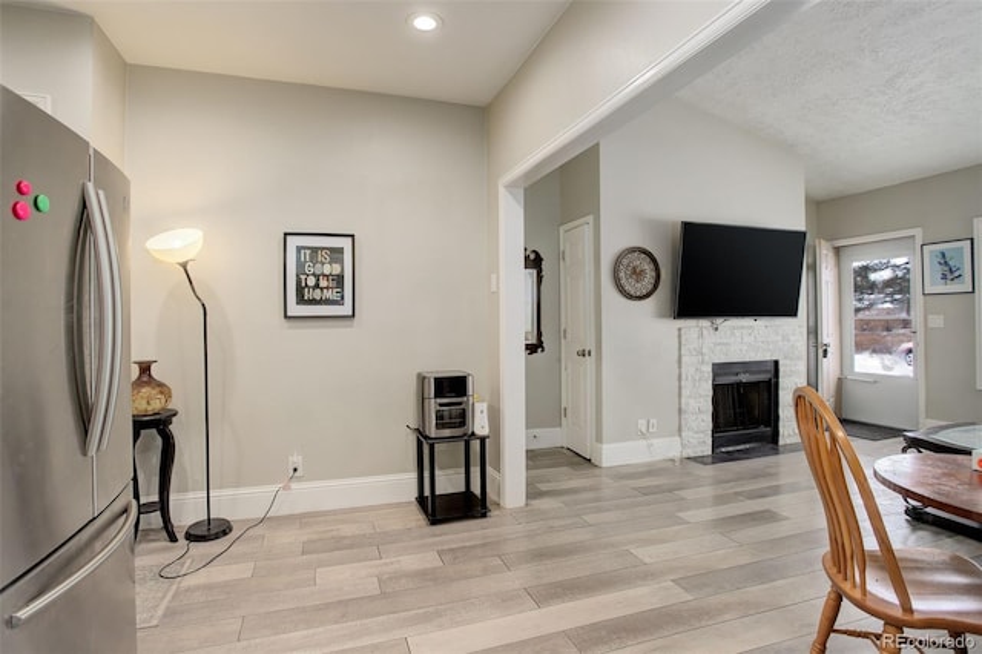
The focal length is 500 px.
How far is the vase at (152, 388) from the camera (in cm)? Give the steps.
Endpoints: (151, 359), (151, 415)
Physical size ≈ 31.3 cm
Size in the image = 415 - 359 = 56 px
Distance = focal length × physical size / size in the image = 500 × 31.3 / 56 = 279.5 cm
